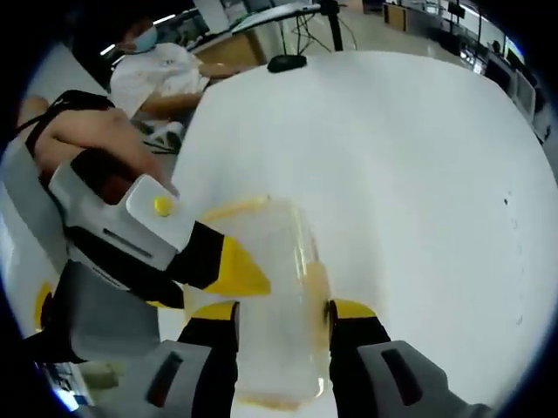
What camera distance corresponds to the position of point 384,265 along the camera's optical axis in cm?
16.5

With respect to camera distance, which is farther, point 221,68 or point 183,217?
point 221,68

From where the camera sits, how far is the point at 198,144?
321mm

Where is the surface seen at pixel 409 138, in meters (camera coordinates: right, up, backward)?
(0.186, 0.110, -0.205)

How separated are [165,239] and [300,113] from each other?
11.20 inches

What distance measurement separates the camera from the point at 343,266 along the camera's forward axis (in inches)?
7.00

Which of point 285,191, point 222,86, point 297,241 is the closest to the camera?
point 297,241

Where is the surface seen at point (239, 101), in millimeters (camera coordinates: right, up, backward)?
(-91, 244, -341)

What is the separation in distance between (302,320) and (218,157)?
269 millimetres

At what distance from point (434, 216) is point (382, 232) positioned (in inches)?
2.96

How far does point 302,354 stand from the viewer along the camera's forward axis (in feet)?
0.499

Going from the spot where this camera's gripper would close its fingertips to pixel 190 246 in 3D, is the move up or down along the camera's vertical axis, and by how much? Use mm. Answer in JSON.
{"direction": "up", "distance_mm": 41}

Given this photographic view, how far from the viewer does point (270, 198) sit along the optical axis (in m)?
0.223

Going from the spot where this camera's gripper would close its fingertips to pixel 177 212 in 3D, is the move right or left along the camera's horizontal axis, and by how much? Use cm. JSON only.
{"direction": "left", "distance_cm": 5.7}

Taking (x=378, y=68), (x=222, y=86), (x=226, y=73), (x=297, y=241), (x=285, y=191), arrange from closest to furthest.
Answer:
1. (x=297, y=241)
2. (x=285, y=191)
3. (x=378, y=68)
4. (x=222, y=86)
5. (x=226, y=73)

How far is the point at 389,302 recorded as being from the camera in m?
0.150

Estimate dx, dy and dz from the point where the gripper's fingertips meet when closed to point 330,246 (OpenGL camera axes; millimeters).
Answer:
(41, 21, -61)

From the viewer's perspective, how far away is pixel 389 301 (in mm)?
150

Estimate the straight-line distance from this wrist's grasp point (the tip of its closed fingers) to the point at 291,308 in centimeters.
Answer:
6.4

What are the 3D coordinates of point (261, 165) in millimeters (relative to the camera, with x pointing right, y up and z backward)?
(-28, 68, -254)

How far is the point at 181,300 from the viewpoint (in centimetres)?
12.8

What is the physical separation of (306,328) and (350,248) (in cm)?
9.6

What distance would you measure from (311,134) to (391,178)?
128 millimetres

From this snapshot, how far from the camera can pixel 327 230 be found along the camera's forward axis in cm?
19.6

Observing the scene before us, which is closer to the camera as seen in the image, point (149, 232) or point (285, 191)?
point (149, 232)

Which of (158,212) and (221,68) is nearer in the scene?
(158,212)

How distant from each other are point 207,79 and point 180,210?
93.2 cm
